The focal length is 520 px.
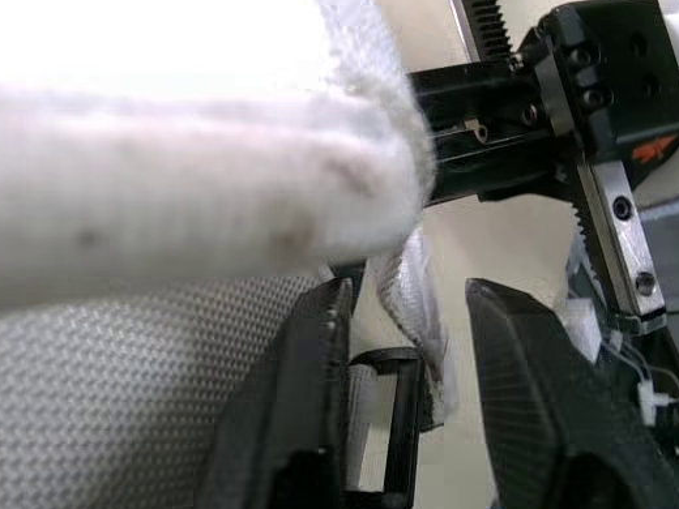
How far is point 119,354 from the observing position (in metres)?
0.071

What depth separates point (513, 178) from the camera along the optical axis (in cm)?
12.9

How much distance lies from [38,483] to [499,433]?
63 mm

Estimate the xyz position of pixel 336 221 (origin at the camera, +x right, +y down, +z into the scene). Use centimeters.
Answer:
(0.0, -0.4, 6.9)

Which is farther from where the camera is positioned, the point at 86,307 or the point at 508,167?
the point at 508,167

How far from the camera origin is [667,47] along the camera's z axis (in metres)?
0.115

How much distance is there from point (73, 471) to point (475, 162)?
0.105m

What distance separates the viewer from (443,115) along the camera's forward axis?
0.400 ft

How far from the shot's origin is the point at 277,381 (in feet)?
0.219

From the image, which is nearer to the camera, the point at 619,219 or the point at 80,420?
the point at 80,420

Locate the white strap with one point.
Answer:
(139,22)

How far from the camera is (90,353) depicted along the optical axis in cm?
7.2

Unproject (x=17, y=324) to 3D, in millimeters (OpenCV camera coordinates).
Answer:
(-43, 9, 69)

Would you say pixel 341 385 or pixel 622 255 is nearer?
pixel 341 385

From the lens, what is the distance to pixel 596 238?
0.124 m

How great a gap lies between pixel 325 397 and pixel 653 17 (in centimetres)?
11.7

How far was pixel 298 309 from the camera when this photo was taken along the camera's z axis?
0.078 metres
